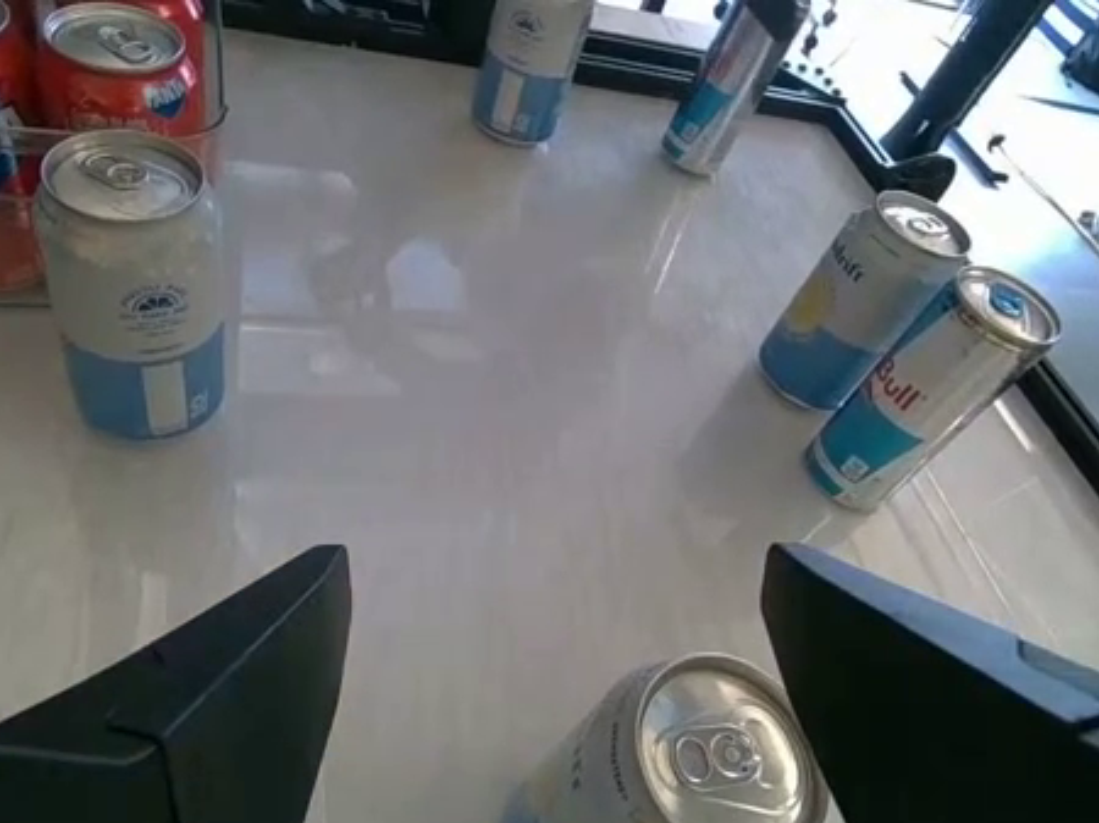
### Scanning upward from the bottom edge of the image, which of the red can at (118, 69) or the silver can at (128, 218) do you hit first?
the silver can

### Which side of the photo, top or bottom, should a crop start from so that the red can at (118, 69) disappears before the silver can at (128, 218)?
top

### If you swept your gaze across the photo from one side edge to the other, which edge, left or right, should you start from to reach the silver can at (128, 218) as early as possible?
left

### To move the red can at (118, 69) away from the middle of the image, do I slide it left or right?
left

